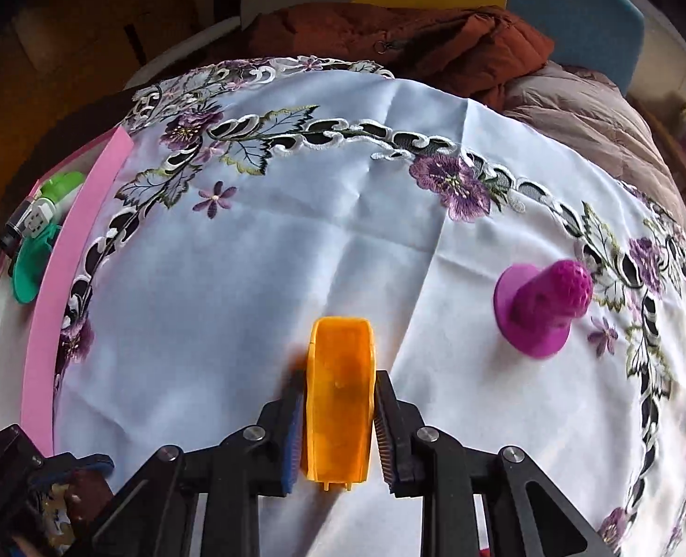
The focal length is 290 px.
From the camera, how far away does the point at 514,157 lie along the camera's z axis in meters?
0.19

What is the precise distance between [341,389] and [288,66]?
32.6 cm

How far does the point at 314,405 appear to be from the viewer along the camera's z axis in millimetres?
97

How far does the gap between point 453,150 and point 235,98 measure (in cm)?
21.0

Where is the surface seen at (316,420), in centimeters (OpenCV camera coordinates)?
(-1.0, 5.2, 9.6)

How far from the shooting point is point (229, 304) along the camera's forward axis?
13.7 centimetres

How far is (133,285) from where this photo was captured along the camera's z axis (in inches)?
5.55

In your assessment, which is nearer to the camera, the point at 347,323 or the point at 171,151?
the point at 347,323

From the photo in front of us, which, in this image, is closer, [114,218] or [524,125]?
[114,218]

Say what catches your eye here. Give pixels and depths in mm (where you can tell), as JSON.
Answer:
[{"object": "purple cone-shaped toy", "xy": [542, 305], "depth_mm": 114}, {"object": "rust jacket", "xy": [411, 34]}]

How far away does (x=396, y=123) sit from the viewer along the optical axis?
19.8 cm

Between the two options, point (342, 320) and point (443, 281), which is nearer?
point (342, 320)

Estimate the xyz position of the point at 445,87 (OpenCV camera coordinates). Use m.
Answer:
(0.159, -0.303, 0.355)

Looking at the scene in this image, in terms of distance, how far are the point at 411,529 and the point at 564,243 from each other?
0.20m

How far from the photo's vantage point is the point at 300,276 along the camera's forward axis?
143mm

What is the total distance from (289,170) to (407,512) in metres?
0.20

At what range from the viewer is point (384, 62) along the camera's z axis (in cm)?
37.8

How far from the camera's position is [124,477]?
0.301ft
